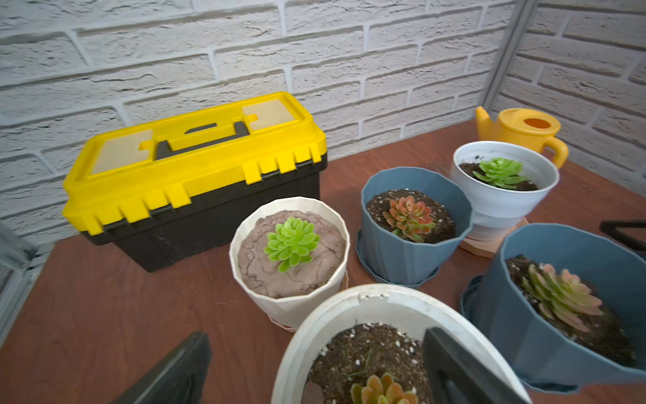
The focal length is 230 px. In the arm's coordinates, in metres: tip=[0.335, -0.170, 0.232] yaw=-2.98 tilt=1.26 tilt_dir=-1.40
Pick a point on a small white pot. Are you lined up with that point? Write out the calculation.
Small white pot: pixel (393, 305)
Going straight down, the gripper lands at: (323, 395)
Gap right in the image ≈ 0.064 m
Gap up in the image ≈ 0.055 m
Image right, in the arm's axes = (cos(yaw), sin(yaw)) = (cos(-2.98), sin(-2.98)) = (-0.987, -0.161)
Image up, in the arm's axes = (-sin(yaw), cos(yaw)) = (0.161, -0.987)
Move = gap right × image right + gap up × image up = 0.064 × (-0.987, -0.161) + 0.055 × (0.161, -0.987) = (-0.054, -0.065) m
Goal = tip + move = (0.335, -0.170) + (-0.054, -0.065) = (0.281, -0.235) m
Length of the move = √((-0.054)² + (-0.065)²) = 0.085 m
Lined up (within 0.02 m)? 0.085 ≥ 0.02, so no
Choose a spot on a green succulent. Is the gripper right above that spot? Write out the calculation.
Green succulent: pixel (294, 239)
Going straight down, the gripper lands at: (323, 395)
Gap right in the image ≈ -0.032 m
Gap up in the image ≈ 0.135 m
Image right, in the arm's axes = (cos(yaw), sin(yaw)) = (cos(-2.98), sin(-2.98)) = (-0.987, -0.161)
Image up, in the arm's axes = (-sin(yaw), cos(yaw)) = (0.161, -0.987)
Move = gap right × image right + gap up × image up = -0.032 × (-0.987, -0.161) + 0.135 × (0.161, -0.987) = (0.053, -0.128) m
Goal = tip + move = (0.335, -0.170) + (0.053, -0.128) = (0.388, -0.298) m
Length of the move = √(0.053² + (-0.128)²) = 0.139 m
Lined up (within 0.02 m)? 0.139 ≥ 0.02, so no
